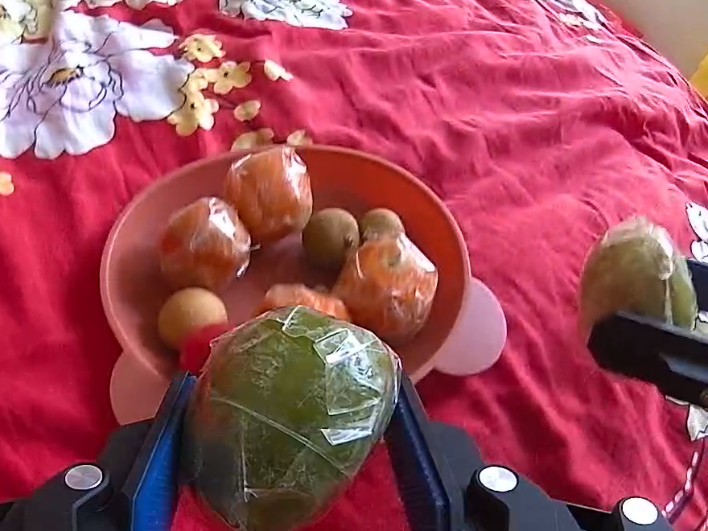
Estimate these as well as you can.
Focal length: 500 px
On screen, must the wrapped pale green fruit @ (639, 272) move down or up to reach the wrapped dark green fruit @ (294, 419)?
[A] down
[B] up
A
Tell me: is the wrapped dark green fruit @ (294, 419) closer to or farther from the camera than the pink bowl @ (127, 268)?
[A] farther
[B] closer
B
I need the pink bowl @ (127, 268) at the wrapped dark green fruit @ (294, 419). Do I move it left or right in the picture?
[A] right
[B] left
A
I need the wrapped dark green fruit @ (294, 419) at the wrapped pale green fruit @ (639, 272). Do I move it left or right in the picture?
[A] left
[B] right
B
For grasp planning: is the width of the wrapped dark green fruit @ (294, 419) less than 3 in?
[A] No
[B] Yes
B
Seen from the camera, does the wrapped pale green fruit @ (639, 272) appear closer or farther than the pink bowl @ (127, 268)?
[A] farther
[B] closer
B
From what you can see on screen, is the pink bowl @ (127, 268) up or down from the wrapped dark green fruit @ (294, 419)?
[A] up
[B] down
A
